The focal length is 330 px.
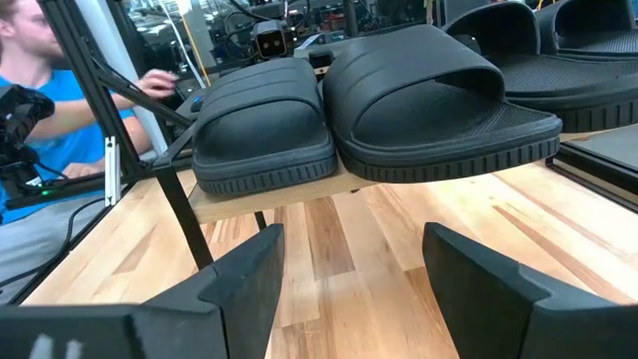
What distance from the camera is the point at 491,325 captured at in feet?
0.227

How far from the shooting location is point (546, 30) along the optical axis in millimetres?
263

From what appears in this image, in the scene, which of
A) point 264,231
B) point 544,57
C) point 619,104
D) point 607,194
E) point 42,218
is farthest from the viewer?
point 42,218

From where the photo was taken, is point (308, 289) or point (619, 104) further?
point (308, 289)

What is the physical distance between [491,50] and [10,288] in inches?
25.10

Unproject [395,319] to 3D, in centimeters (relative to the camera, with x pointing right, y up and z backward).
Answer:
(6.4, -11.8, -27.2)

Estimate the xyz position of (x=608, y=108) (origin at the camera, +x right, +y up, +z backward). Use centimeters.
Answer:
(15.9, 3.9, -17.4)

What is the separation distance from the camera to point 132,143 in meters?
0.723

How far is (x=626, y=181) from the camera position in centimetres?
36.8

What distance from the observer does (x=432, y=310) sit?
0.892 ft

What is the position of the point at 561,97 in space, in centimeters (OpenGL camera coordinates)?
(14.0, 4.7, -18.3)

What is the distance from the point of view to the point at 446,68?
19.6 cm

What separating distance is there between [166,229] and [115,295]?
135 mm

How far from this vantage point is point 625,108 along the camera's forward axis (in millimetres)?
172

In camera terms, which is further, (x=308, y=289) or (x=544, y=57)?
(x=308, y=289)

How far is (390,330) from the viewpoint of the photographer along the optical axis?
265 millimetres

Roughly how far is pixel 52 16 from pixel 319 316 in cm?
70.6

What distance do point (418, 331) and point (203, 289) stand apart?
24.2 cm

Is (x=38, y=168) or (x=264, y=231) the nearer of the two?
(x=264, y=231)

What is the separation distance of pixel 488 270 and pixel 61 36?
2.608 ft

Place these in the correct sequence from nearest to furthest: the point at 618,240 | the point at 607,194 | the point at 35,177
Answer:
the point at 618,240 → the point at 607,194 → the point at 35,177

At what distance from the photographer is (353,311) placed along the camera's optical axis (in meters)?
0.289

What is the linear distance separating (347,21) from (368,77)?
1380 millimetres
